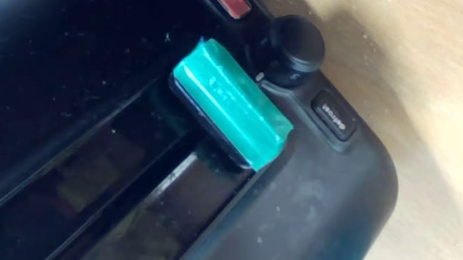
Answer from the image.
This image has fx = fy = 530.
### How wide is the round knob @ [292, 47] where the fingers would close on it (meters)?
Approx. 0.032 meters.

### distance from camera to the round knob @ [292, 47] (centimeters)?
Approx. 27.4 centimeters.

